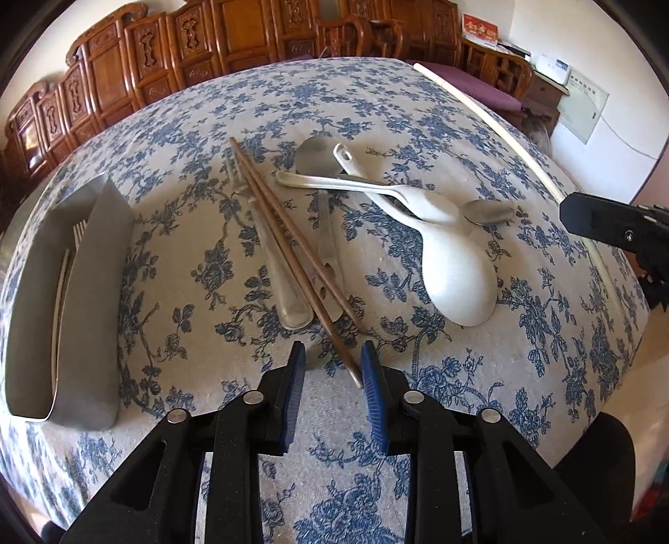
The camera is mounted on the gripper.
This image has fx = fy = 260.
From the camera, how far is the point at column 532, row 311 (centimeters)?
13.9
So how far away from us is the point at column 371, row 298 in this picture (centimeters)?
14.6
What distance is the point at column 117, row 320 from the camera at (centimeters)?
13.5
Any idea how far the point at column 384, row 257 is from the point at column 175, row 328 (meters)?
0.139
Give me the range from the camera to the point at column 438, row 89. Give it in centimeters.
35.3
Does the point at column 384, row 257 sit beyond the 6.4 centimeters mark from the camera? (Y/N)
Y
